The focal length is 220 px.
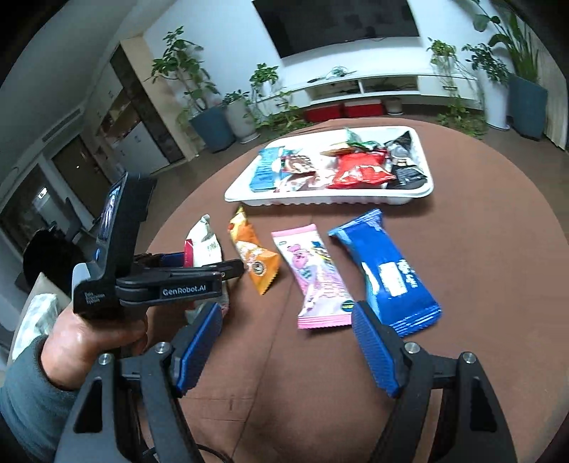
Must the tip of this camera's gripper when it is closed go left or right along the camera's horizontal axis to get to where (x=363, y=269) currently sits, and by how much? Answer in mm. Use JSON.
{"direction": "right", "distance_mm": 57}

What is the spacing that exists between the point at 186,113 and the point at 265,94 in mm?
1204

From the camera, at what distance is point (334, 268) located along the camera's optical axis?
0.190 m

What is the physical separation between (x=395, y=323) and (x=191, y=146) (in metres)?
3.300

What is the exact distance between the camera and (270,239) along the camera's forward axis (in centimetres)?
25.9

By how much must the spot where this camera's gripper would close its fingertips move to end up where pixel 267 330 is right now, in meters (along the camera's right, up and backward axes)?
(-0.016, -0.036, -0.052)

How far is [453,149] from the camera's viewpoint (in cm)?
25.3

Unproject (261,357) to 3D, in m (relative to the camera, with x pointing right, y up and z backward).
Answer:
(-0.019, -0.092, -0.165)

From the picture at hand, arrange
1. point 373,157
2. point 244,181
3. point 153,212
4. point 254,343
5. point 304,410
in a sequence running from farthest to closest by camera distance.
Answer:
point 153,212
point 244,181
point 373,157
point 254,343
point 304,410

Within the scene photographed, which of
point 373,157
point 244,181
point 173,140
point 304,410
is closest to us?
point 304,410

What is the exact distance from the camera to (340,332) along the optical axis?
0.157m

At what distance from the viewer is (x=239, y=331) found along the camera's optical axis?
0.190 m

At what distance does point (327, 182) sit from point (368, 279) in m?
0.174

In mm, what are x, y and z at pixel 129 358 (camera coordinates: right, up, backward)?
(-64, -46, -64)

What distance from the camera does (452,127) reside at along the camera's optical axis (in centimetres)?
110.0

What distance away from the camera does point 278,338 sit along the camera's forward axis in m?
0.173

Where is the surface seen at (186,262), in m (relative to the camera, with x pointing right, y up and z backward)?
(-0.114, -0.018, -0.235)

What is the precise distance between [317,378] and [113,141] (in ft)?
15.677

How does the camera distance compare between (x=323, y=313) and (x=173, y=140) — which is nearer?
(x=323, y=313)

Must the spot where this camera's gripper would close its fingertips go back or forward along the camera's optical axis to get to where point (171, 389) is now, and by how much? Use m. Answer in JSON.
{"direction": "back", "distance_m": 0.076}

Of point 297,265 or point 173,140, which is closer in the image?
point 297,265

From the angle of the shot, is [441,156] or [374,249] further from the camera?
[441,156]

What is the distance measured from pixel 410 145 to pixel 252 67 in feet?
7.598

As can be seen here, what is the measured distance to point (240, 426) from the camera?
12.6 cm

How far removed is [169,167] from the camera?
10.052 feet

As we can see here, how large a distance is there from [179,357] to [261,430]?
0.366 ft

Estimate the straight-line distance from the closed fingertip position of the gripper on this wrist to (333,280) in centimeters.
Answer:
5.8
